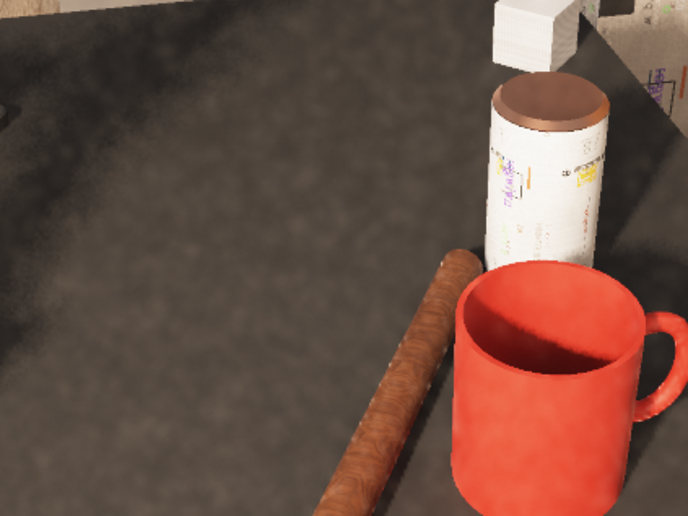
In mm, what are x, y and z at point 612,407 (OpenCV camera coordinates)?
(120, 67, 540)

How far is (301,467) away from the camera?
24.33 inches

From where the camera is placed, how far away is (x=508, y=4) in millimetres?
939

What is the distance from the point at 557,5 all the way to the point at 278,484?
49.1 cm

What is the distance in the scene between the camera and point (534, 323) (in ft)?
2.001

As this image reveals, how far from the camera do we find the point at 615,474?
0.575m

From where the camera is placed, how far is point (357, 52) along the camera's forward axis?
989 millimetres

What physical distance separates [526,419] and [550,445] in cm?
1.8

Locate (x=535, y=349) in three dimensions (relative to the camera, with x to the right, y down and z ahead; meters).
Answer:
(0.099, 0.047, 0.620)

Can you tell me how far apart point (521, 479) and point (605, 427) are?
47mm

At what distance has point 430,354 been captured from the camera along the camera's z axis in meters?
0.650

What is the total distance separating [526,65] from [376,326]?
1.110ft

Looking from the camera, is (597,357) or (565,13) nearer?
(597,357)

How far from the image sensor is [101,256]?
770mm

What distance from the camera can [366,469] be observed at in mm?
582

